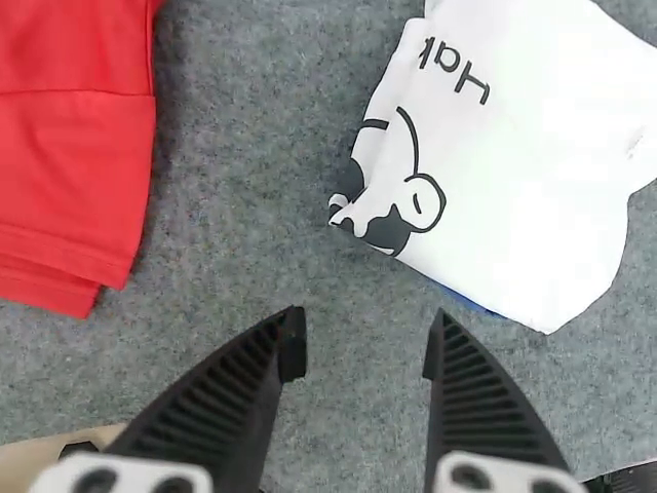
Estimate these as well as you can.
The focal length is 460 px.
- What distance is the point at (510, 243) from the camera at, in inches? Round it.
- 9 inches.
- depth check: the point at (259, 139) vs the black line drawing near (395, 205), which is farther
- The point at (259, 139).
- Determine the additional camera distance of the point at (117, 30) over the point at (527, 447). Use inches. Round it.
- 5 inches.
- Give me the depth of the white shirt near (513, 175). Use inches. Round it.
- 9 inches.
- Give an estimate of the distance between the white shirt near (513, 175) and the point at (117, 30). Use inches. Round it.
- 8 inches.
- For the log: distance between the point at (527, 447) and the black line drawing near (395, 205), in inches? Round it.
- 6 inches.
